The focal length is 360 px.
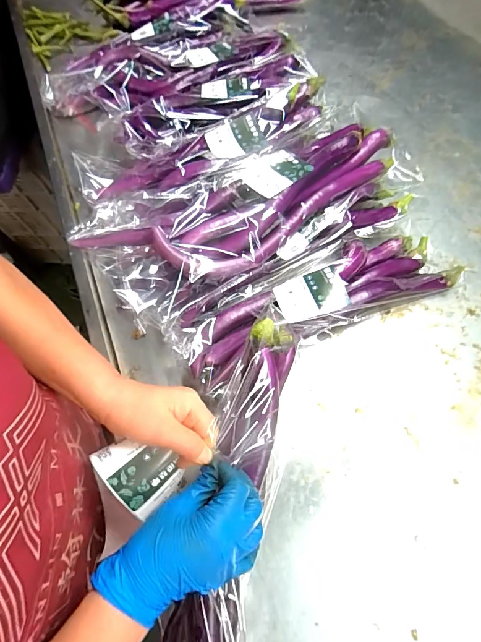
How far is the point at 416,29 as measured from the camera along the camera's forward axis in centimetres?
67.5

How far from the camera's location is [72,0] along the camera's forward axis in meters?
0.769

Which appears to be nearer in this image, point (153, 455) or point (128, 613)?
point (128, 613)

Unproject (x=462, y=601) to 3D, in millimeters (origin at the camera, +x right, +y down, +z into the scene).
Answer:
(227, 287, 364)

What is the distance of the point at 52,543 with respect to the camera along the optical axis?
0.249 m

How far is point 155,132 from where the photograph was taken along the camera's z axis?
53.7 centimetres

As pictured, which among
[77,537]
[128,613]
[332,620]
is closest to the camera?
[128,613]

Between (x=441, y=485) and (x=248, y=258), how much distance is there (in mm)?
344

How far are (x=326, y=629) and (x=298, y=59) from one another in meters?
0.777

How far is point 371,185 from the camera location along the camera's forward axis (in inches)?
19.41

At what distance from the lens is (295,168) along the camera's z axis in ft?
1.503

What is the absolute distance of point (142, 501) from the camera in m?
0.305

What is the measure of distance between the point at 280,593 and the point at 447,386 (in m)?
0.306

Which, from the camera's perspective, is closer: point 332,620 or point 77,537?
point 77,537

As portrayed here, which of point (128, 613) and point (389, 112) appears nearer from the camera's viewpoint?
point (128, 613)

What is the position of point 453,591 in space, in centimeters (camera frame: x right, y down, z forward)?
(22.0, 27.9, 36.8)

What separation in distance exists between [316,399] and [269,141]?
1.246 feet

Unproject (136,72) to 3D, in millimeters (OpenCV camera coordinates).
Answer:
(-189, -454, 651)

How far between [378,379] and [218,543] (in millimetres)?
280

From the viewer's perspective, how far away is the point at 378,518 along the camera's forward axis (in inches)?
15.47

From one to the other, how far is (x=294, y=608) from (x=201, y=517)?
188 mm

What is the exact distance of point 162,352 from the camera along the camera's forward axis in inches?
19.56

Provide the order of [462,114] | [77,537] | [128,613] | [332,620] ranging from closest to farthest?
[128,613]
[77,537]
[332,620]
[462,114]
